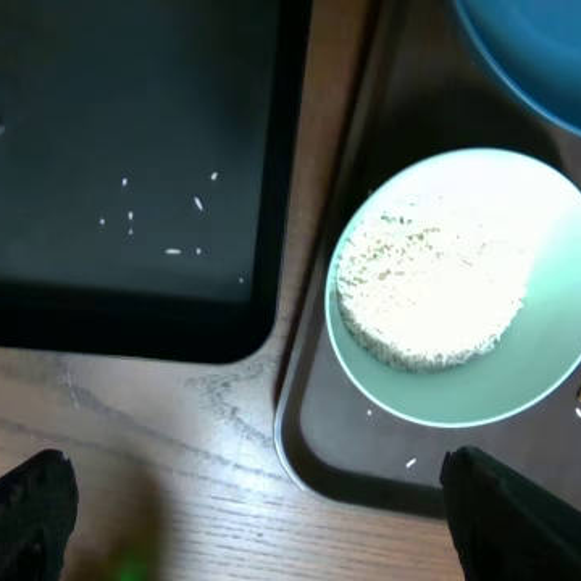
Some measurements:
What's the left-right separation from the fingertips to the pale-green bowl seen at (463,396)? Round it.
Right by 10 centimetres
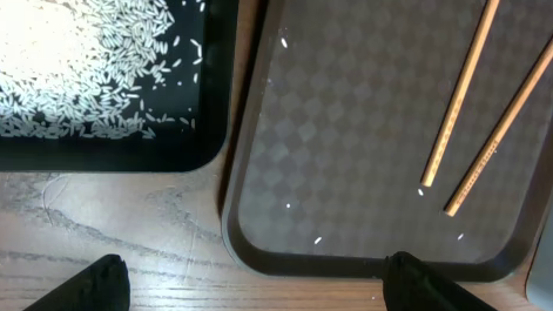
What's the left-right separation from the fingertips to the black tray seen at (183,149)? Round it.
Left by 4 centimetres
